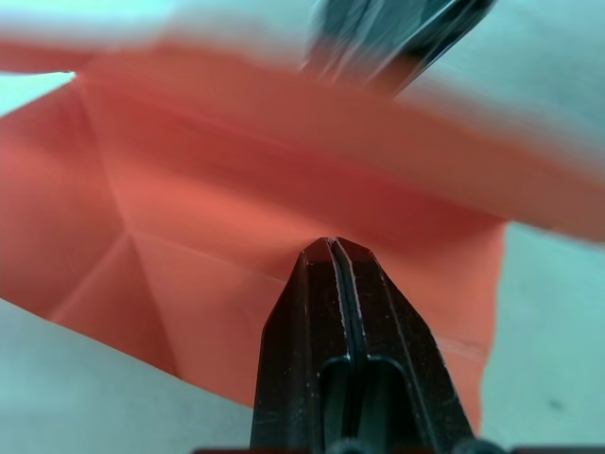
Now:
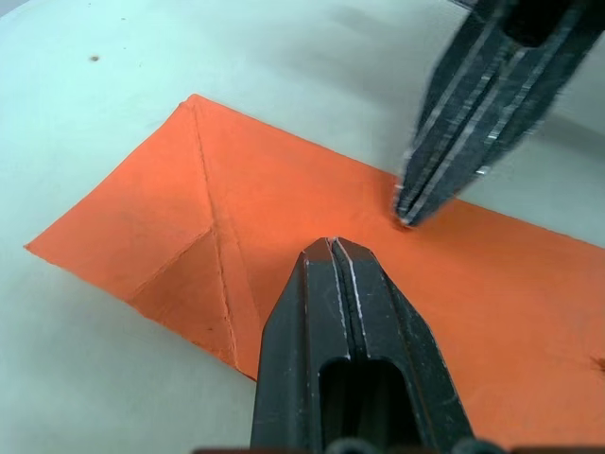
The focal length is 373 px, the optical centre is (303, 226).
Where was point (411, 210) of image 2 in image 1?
moved
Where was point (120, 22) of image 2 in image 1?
out of view
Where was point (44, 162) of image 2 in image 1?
out of view
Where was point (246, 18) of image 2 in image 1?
out of view
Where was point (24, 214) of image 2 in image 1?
out of view
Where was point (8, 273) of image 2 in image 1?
out of view
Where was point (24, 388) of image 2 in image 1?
out of view
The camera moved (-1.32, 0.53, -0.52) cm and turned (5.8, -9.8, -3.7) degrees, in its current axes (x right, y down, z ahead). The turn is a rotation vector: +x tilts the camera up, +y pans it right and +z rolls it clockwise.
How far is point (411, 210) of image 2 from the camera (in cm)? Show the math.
Match in image 1: it moved, so can't triangulate
Depth ≈ 10.4 cm
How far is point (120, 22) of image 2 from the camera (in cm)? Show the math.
Match in image 1: out of view, so can't triangulate
Depth ≈ 16.7 cm
